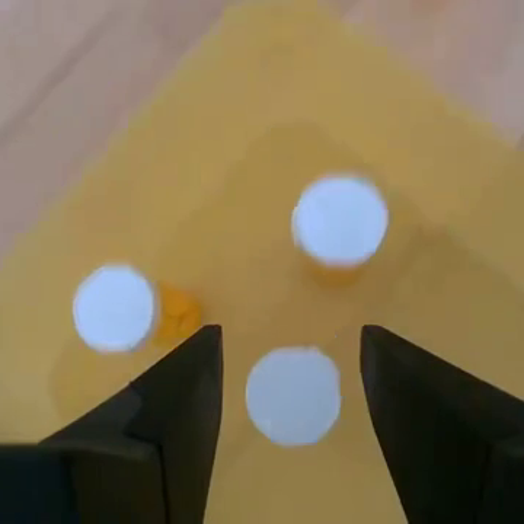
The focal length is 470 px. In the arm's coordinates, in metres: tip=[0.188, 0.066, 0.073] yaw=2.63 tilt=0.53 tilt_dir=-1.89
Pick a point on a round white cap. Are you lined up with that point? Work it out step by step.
Round white cap: pixel (294, 387)
Where the gripper would land: (297, 348)
Offset right in the picture ≈ -0.001 m
Offset up in the picture ≈ -0.011 m
Picture right, in the arm's axes = (cos(yaw), sin(yaw)) = (cos(2.63), sin(2.63)) = (-0.872, 0.490)
Picture up, in the arm's axes = (-sin(yaw), cos(yaw)) = (-0.490, -0.872)
Move = offset right · picture right + offset up · picture up = -0.001 · (-0.872, 0.490) + (-0.011) · (-0.490, -0.872) = (0.006, 0.009) m
New position = tip + move = (0.188, 0.066) + (0.006, 0.009) = (0.194, 0.075) m
Distance to move = √(0.006² + 0.009²) = 0.011 m
Lined up (within 0.02 m)? 0.011 < 0.02, so yes
